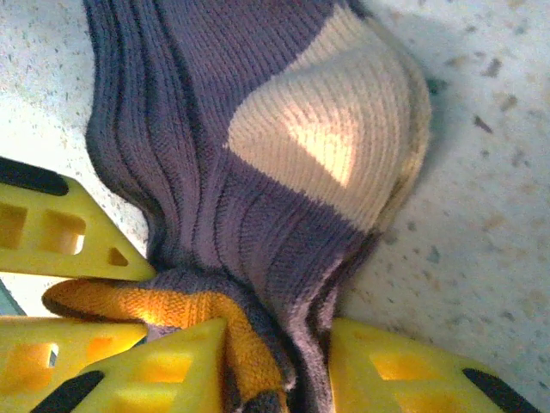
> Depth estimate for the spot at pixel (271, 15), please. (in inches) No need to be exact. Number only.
3
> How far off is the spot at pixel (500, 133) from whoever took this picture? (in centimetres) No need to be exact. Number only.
6
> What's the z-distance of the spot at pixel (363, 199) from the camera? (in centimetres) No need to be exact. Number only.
7
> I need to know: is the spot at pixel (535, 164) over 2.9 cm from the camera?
yep
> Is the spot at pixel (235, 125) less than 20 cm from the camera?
yep
